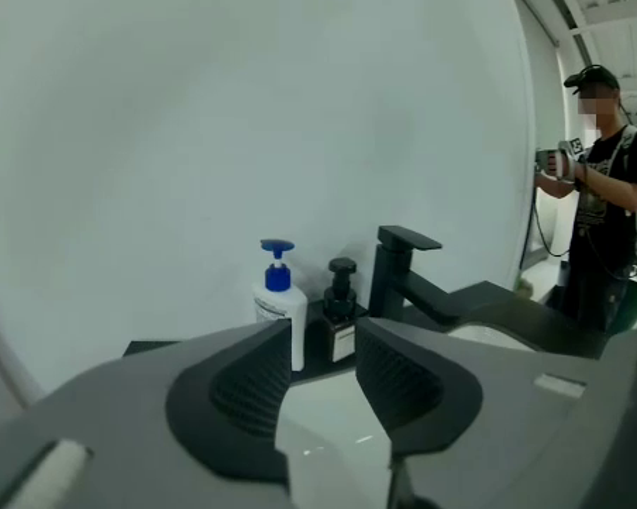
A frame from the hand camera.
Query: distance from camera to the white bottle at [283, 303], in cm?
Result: About 23.9 centimetres from the camera.
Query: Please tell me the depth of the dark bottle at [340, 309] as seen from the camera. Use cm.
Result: The dark bottle at [340, 309] sits about 28.1 centimetres away.
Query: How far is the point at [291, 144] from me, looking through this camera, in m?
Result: Roughly 0.257 metres from the viewpoint.
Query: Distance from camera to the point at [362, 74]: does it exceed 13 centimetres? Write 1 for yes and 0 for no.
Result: 1
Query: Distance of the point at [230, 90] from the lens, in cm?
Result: About 20.9 centimetres from the camera.
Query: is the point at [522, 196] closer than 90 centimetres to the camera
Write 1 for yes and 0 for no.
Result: 1
